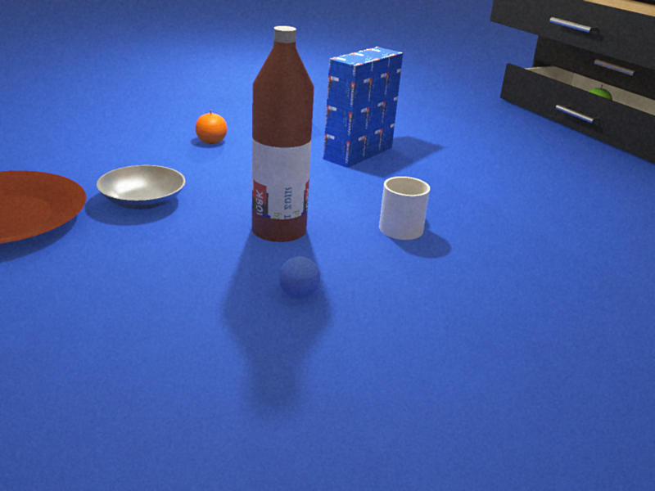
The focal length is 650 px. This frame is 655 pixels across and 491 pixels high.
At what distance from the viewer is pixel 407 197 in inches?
39.20

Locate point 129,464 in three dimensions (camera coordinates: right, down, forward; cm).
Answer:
(-18.7, 20.7, 61.2)

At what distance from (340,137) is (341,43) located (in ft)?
3.565

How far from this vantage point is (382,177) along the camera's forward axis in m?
1.242

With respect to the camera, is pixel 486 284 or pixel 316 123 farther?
pixel 316 123

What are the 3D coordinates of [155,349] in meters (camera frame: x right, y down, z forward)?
(-0.203, 0.122, 0.761)

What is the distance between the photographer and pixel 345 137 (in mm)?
1250

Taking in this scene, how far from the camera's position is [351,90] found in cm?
120.0

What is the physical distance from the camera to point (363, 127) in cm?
126.8

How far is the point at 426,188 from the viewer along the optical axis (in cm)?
103.6

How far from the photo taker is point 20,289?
0.848m

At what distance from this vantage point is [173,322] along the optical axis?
806 mm

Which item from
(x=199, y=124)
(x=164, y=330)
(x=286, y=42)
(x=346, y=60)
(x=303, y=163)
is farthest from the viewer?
(x=199, y=124)

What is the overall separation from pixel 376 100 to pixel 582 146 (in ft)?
1.726

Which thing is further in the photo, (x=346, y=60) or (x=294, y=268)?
(x=346, y=60)

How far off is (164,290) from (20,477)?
319mm

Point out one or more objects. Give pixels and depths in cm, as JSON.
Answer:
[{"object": "mug", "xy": [404, 209], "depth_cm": 100.6}, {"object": "ball", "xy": [299, 277], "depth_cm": 83.6}, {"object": "bowl", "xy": [141, 186], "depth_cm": 112.7}, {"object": "box", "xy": [361, 105], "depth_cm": 123.3}]

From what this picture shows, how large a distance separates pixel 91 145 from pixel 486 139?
854 mm
